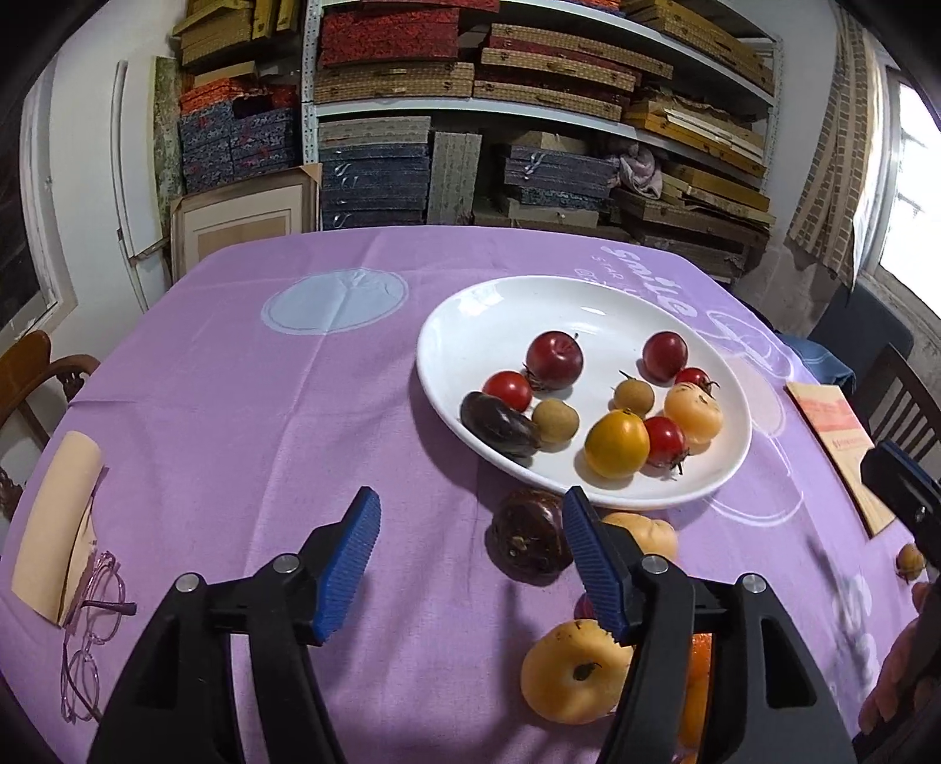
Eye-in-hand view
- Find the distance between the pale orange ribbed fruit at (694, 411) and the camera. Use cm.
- 20.5 centimeters
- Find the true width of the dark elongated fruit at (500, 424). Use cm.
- 2.2 centimeters
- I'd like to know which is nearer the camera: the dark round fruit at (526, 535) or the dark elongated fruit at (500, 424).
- the dark round fruit
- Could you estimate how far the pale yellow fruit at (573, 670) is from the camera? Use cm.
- 10.2 centimeters
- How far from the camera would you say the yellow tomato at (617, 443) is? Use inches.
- 7.2 inches
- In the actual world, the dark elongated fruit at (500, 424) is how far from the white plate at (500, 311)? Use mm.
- 161 millimeters
